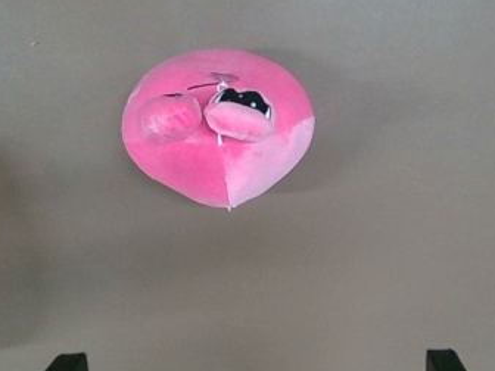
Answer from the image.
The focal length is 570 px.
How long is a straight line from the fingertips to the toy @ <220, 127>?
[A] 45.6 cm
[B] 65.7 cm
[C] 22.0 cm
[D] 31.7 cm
D

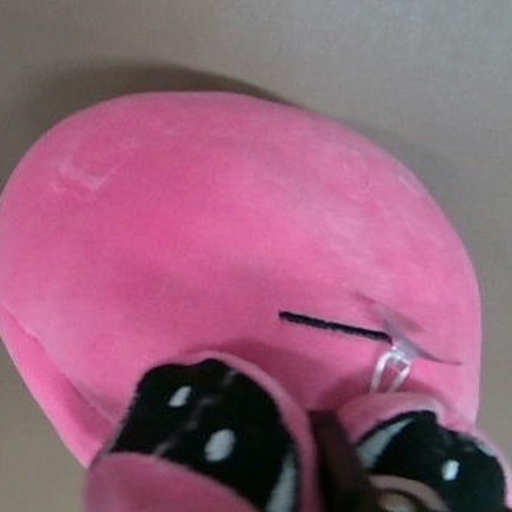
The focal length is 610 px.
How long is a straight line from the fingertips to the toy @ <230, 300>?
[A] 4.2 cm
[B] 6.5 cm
A

